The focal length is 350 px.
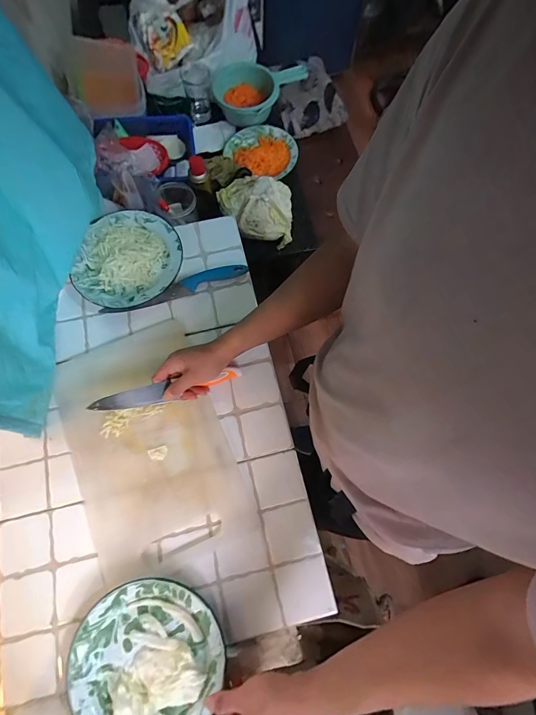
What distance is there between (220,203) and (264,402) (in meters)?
0.521

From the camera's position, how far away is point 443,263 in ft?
0.804

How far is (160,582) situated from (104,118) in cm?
100.7

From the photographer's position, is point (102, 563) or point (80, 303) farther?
point (80, 303)

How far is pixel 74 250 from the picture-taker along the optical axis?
2.193 ft

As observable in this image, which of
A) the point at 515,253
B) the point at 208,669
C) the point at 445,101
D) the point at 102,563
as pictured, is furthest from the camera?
the point at 102,563

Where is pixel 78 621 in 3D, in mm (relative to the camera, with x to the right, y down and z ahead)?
(-282, 392, 521)

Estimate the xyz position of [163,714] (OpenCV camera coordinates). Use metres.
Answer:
(-0.144, 0.494, 0.485)

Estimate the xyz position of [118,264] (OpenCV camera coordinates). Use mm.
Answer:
(-284, -177, 667)

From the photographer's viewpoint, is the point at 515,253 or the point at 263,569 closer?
the point at 515,253

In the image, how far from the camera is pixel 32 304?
0.543 metres

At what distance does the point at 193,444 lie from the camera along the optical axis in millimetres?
597

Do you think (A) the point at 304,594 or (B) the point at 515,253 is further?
(A) the point at 304,594

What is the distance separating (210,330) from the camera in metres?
0.665

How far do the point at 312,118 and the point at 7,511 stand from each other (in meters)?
1.612

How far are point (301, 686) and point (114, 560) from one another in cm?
31.8

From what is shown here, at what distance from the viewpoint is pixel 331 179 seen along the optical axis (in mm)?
1396

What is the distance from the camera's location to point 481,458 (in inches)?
9.15

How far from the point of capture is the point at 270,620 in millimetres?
525

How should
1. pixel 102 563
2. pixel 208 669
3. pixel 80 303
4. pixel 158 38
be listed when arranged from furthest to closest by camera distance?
pixel 158 38, pixel 80 303, pixel 102 563, pixel 208 669

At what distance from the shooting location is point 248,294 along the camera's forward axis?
2.253 ft

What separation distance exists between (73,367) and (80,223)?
278mm

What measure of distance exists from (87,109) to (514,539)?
42.49 inches
